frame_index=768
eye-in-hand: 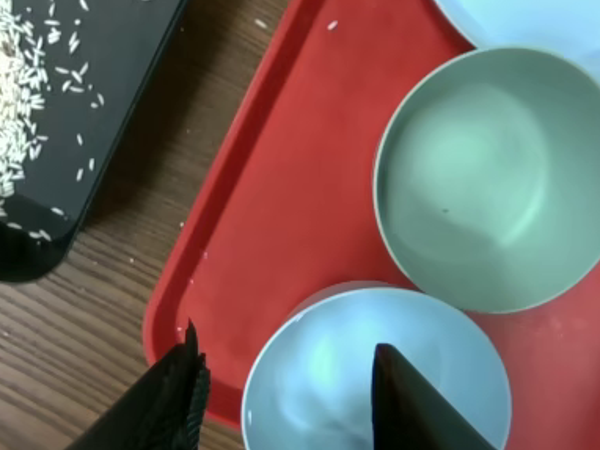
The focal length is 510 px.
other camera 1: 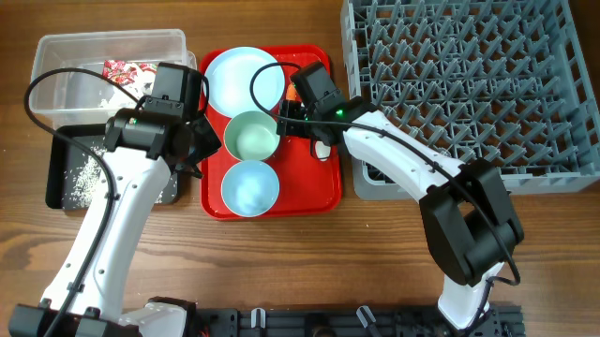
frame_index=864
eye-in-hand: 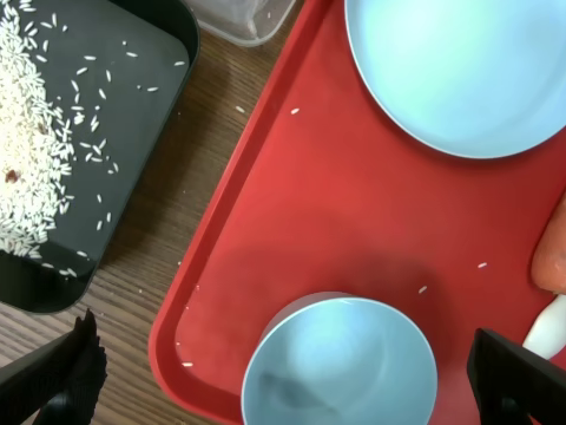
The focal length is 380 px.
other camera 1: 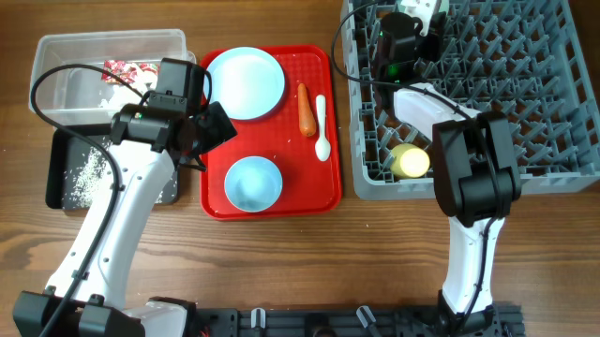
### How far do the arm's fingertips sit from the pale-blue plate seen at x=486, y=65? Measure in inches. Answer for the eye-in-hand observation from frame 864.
My estimate: 10.0 inches.

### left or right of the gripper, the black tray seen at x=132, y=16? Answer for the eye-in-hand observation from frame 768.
From what I can see, left.

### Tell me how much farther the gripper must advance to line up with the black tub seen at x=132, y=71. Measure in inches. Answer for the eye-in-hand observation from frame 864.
Close to 7.0 inches.

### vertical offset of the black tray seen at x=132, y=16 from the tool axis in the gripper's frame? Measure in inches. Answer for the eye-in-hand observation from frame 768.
About 1.6 inches up.

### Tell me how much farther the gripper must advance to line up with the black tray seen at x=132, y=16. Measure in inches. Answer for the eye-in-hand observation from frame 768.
Roughly 7.2 inches ahead of the tips.

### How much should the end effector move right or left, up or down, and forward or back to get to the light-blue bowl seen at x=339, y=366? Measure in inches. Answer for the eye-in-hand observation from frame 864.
I'd say 1.5 inches right, 5.7 inches down and 4.9 inches forward.

